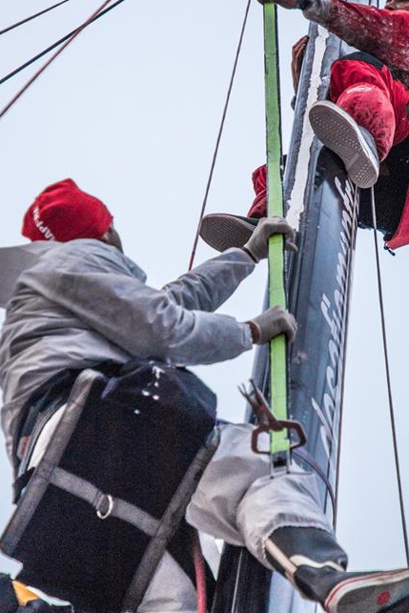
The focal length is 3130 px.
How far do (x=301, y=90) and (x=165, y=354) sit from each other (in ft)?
7.80

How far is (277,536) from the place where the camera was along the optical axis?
5.42m

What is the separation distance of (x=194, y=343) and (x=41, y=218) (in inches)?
28.4

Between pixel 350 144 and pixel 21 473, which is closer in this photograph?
pixel 21 473

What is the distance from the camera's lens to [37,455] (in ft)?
19.1

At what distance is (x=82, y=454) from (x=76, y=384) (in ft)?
0.43

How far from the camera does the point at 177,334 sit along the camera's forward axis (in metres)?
5.98

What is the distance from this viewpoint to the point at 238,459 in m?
5.71

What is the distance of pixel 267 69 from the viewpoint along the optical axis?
7.07 metres

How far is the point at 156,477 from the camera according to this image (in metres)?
5.76

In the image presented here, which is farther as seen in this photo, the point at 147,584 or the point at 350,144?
the point at 350,144

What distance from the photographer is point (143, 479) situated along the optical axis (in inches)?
227

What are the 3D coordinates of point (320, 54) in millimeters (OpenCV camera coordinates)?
(315, -682, 8482)

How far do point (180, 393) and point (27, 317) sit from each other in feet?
1.79

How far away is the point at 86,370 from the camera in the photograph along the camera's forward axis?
588 cm

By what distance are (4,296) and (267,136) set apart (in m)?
0.78

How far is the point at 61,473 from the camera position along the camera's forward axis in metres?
5.77

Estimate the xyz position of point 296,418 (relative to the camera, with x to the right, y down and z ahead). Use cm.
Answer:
(18, 22, 621)

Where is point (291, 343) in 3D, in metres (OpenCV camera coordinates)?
(0.18, 0.08, 6.53)

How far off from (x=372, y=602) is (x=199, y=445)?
731mm

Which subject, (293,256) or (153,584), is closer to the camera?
(153,584)
